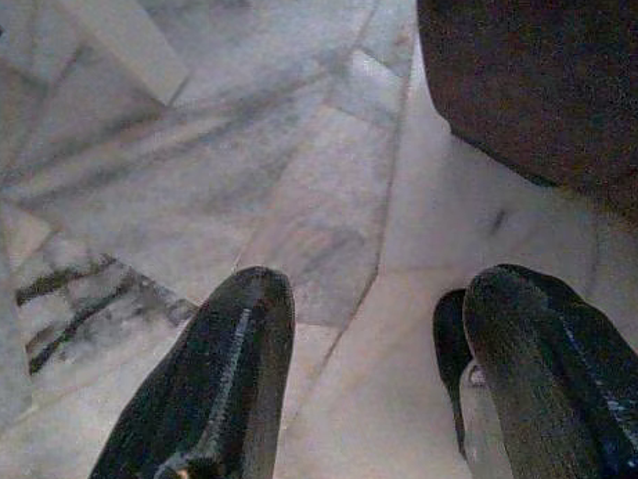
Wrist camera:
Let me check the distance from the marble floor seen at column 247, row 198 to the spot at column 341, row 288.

About 15.1 centimeters apart.

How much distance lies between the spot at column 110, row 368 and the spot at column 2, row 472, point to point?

Roughly 17.1 centimeters in a straight line.

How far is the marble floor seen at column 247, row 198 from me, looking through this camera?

About 66.0 centimeters from the camera.

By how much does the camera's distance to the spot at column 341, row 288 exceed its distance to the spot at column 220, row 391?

It's 57.6 centimeters farther away.

